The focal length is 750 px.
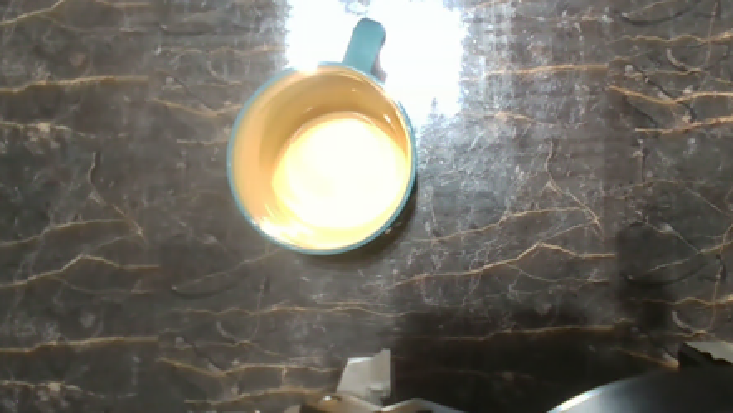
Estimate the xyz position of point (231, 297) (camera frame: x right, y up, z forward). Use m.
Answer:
(-0.076, -0.052, 0.431)

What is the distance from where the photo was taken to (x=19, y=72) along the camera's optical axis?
43.2 cm

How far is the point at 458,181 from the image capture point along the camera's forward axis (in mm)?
422

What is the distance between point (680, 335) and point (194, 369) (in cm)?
27.6

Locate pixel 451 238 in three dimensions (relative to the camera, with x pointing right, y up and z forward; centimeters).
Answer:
(4.8, -1.8, 42.4)

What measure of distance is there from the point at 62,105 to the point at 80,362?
146 millimetres

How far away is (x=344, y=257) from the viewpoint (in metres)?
0.427

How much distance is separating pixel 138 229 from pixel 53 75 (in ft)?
0.323

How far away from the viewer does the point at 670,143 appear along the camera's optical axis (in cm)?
41.5

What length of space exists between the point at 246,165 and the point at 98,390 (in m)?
0.179

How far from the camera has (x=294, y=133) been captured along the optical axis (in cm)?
42.4

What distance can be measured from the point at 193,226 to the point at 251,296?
0.051 metres

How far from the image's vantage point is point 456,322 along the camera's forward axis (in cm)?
42.6

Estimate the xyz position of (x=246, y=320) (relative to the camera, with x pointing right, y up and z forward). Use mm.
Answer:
(-68, -65, 431)

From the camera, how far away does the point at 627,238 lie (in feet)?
1.373

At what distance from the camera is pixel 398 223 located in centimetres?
42.5

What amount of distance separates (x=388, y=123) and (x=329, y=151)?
0.038 m

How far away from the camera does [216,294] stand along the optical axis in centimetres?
43.2
